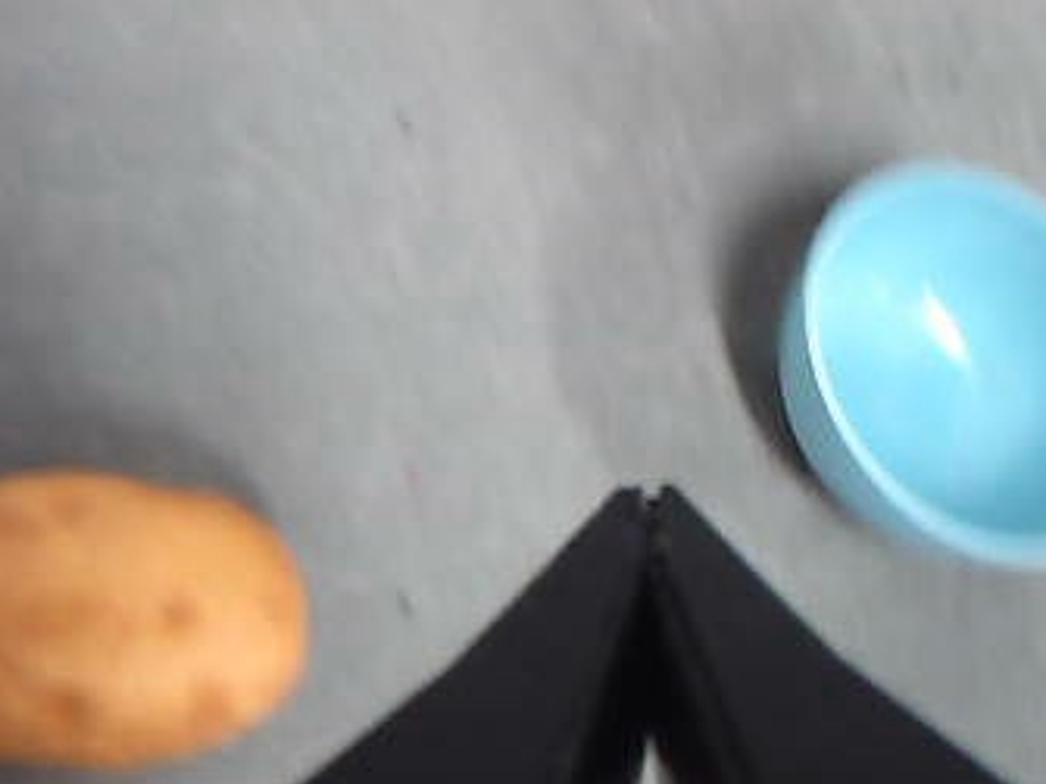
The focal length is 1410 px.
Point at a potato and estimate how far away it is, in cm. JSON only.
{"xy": [70, 616], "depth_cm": 28.6}
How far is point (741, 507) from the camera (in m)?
0.421
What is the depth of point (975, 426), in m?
0.451
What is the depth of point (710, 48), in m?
0.492
